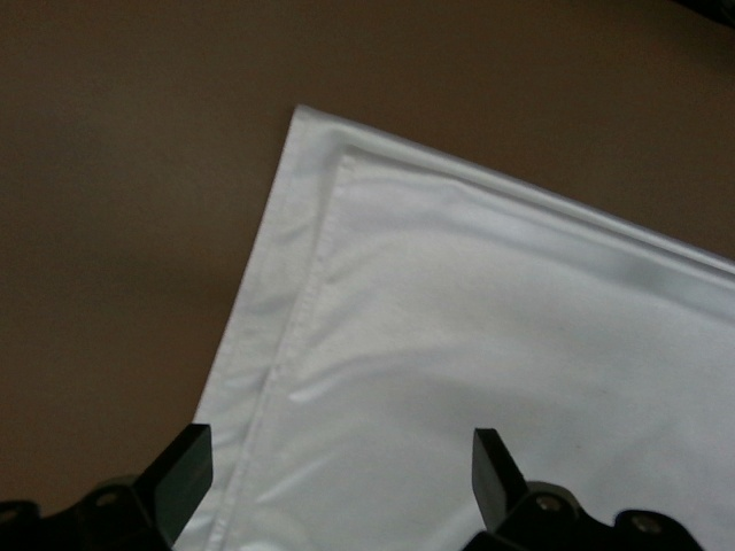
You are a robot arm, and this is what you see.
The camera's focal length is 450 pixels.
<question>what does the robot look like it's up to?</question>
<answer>probably handling or folding a white cloth</answer>
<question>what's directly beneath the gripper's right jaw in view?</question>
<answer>white fabric</answer>
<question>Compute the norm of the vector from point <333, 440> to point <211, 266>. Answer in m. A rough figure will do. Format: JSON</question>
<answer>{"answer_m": 0.16}</answer>
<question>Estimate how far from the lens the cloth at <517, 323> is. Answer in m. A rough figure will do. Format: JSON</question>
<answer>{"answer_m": 0.33}</answer>
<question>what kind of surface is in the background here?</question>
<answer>plain brown surface</answer>
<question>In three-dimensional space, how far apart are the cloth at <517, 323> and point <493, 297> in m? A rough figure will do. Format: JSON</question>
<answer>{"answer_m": 0.03}</answer>
